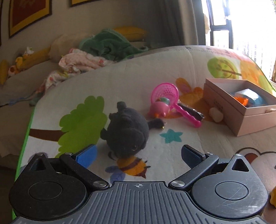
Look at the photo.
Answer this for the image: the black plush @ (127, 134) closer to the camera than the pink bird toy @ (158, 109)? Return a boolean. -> true
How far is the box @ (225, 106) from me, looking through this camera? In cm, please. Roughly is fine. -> roughly 26 cm
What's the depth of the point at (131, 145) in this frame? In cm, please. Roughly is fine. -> roughly 19 cm
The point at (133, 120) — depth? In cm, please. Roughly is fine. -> roughly 20 cm
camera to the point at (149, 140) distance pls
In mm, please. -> roughly 253 mm
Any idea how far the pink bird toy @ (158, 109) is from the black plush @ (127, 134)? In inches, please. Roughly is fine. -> roughly 5 in
